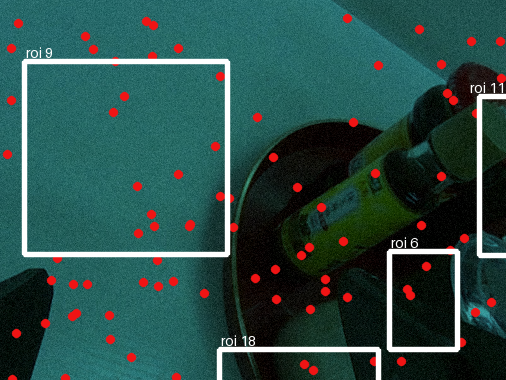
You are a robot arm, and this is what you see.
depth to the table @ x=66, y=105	29.5 centimeters
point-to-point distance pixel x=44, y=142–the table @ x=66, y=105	3.1 centimeters
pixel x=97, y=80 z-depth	31.8 centimeters
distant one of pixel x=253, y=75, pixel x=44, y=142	Pixel x=253, y=75
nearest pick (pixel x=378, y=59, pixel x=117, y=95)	Pixel x=117, y=95
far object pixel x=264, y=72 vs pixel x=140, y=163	Pixel x=264, y=72
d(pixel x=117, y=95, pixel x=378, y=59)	31.5 centimeters
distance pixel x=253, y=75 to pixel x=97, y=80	13.7 centimeters
